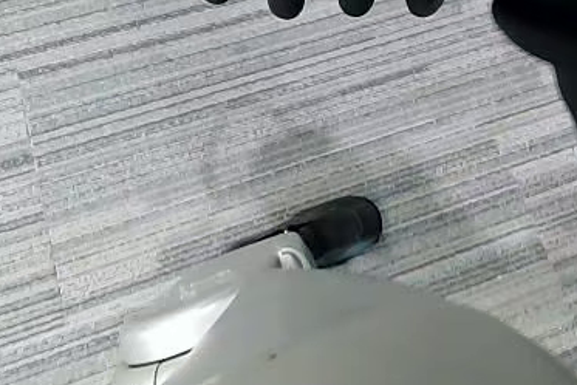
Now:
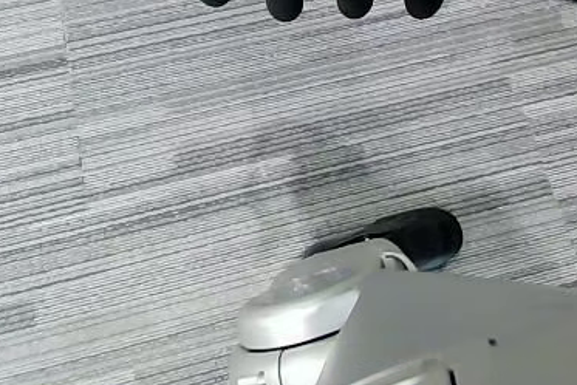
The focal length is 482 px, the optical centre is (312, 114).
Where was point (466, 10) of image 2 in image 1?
[450, 72]
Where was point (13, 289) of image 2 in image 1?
out of view
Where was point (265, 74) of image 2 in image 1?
[250, 155]
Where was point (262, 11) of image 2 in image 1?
[242, 87]
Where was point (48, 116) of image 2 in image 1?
[16, 221]
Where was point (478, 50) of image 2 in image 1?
[466, 113]
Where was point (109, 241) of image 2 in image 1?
[94, 357]
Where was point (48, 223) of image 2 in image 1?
[25, 342]
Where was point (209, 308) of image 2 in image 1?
out of view
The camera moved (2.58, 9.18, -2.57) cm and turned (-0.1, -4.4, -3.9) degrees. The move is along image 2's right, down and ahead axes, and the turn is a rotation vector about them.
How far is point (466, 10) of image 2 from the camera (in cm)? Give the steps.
Match in image 1: (450, 72)
Lens distortion: small
Without the rotation = (450, 72) rotated by (0.1, 4.4, 3.9) degrees = (494, 81)
Disparity in y = 81 − 10 = 71 px
Pixels from centre = 81 − 114 = -33 px
Depth = (focal length × move down − pixels from centre × move ahead) ÷ disparity = (482 × 9.18 − (-33) × (-2.57)) ÷ 71 = (4424.76 − 84.81) ÷ 71 = 4339.95 ÷ 71 = 61.1 cm
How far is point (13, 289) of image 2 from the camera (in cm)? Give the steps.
Match in image 1: out of view, so can't triangulate
Depth by eye ≈ 53.2 cm
